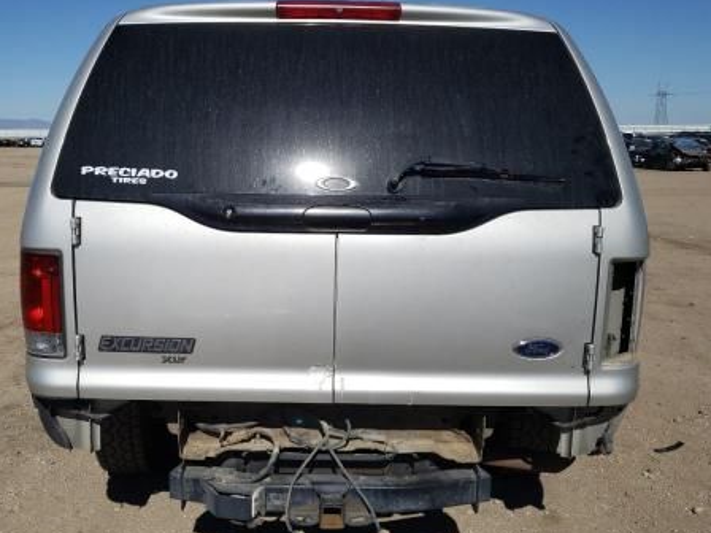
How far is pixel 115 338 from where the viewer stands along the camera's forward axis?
279 centimetres

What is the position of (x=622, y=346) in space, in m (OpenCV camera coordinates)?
(1.06, 0.32, 3.06)

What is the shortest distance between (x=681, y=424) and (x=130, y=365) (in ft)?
12.9

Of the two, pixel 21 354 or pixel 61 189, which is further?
pixel 21 354

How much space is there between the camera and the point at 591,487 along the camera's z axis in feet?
14.1

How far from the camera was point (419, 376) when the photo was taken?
287 cm

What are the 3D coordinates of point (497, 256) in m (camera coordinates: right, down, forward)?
(0.51, -0.04, 2.79)

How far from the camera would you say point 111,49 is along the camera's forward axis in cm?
303

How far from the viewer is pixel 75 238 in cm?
272

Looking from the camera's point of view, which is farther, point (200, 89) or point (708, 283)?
point (708, 283)

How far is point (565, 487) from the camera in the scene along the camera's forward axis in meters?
4.26

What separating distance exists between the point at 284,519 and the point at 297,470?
0.66 feet

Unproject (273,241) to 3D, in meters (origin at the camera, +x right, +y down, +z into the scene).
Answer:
(-0.30, -0.09, 2.74)

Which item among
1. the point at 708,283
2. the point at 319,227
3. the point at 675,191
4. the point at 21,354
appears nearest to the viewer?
the point at 319,227

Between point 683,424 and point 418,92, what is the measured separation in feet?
11.3

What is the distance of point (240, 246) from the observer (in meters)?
2.74

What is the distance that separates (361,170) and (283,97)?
430mm

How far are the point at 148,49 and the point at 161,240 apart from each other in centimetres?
82

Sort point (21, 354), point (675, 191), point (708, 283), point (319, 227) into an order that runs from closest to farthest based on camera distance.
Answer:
point (319, 227) < point (21, 354) < point (708, 283) < point (675, 191)

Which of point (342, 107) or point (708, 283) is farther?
point (708, 283)

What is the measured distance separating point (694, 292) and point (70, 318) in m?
8.42

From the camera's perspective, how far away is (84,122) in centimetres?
288

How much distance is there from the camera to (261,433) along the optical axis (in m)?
3.08
